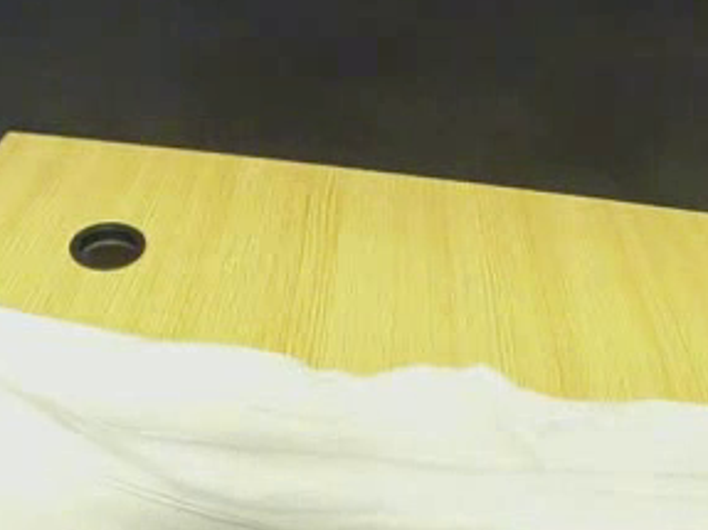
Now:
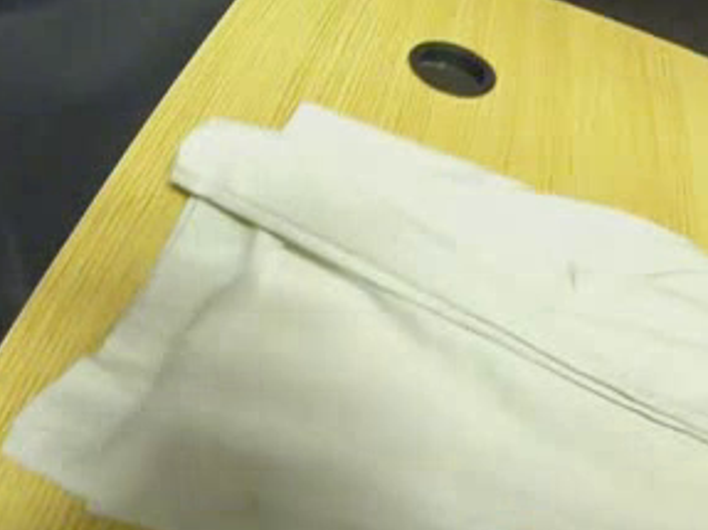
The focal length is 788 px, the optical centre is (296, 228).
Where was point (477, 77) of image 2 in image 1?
[132, 247]
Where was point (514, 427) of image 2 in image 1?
out of view
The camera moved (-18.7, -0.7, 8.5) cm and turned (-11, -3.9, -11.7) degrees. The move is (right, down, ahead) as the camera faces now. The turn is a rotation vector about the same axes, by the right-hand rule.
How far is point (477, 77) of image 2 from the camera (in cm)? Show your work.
In image 1: (132, 247)
Lens distortion: too large to triangulate
Estimated depth ≈ 47.8 cm
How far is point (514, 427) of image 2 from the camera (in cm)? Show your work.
In image 1: out of view, so can't triangulate
Estimated depth ≈ 31.0 cm
